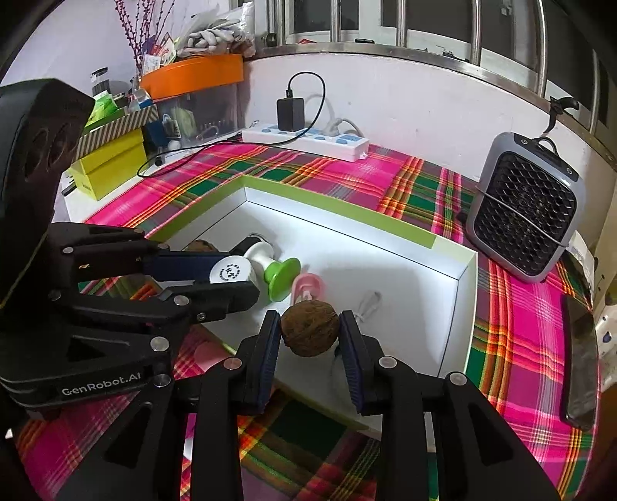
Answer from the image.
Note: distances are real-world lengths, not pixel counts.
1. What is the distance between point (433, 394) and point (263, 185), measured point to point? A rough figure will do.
I get 0.23 meters.
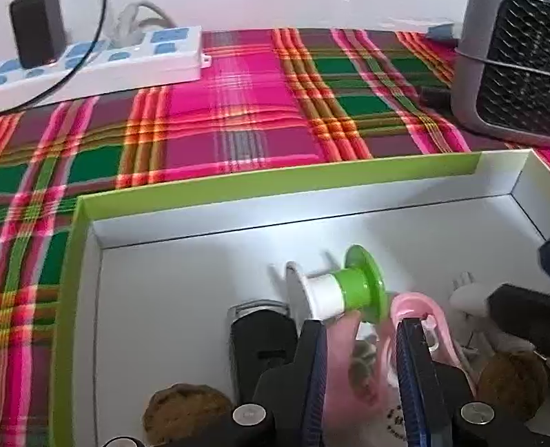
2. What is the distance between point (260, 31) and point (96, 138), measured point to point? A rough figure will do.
I get 0.24 meters.
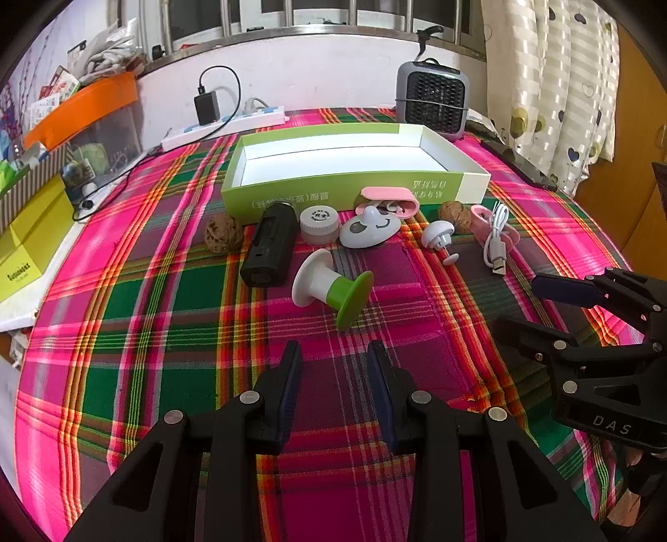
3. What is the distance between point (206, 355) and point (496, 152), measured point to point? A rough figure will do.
I get 0.48 meters.
